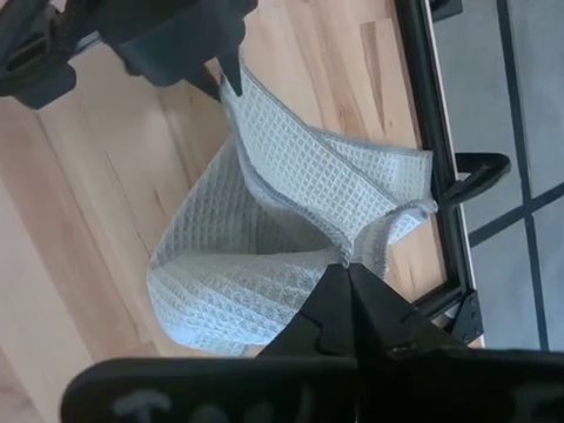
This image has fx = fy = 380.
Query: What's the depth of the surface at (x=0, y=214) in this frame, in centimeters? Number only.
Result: 26.1
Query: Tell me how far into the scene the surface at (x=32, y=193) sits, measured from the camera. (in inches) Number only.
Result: 10.5
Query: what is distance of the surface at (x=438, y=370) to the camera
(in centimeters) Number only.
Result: 4.7
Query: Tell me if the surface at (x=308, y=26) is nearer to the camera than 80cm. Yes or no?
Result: Yes.
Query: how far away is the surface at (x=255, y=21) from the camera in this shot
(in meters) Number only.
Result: 0.315
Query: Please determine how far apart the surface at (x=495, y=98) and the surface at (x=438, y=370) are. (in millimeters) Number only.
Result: 1910
